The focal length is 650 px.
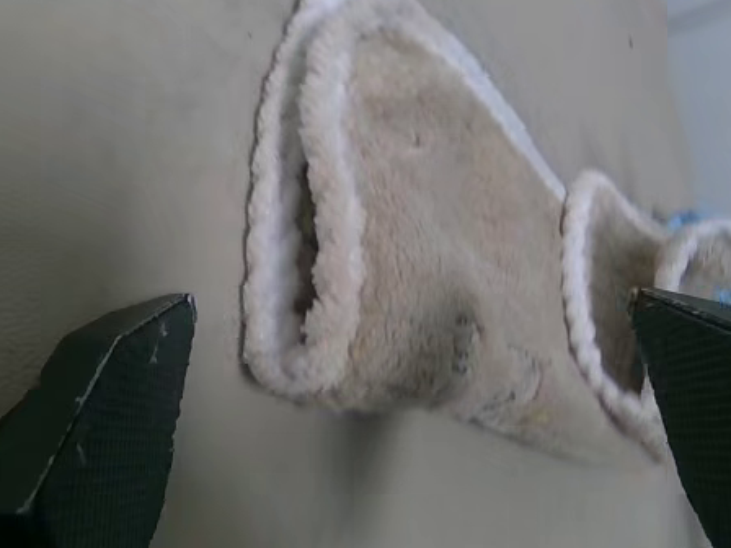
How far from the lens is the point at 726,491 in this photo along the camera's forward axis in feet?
0.253

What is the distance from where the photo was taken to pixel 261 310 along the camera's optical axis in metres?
0.106

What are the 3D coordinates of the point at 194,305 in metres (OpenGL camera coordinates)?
(-0.026, -0.005, -0.098)

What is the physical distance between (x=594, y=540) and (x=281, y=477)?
16.3cm

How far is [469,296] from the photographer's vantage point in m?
0.142

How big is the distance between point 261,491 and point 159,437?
0.023 meters

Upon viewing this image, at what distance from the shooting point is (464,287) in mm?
141

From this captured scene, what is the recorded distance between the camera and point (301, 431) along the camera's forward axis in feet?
0.360

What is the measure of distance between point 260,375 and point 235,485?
17 mm

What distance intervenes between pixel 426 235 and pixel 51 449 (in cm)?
9.1

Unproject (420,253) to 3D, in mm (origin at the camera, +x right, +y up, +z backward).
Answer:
(11, 4, -131)

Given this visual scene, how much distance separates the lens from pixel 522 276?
0.194 metres

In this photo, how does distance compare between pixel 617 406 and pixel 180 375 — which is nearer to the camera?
pixel 180 375

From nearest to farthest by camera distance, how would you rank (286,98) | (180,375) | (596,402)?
(180,375) → (286,98) → (596,402)

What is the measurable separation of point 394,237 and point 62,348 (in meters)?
0.065

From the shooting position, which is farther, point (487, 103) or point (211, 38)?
point (487, 103)

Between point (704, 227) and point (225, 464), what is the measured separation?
7.93 inches

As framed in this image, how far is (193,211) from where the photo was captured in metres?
0.102

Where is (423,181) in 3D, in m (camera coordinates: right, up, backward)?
(0.013, 0.021, -0.146)

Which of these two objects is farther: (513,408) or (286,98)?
(513,408)

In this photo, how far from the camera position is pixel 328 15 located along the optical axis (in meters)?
0.124

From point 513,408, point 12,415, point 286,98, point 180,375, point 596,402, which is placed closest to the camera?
point 12,415

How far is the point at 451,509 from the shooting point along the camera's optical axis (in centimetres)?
14.6
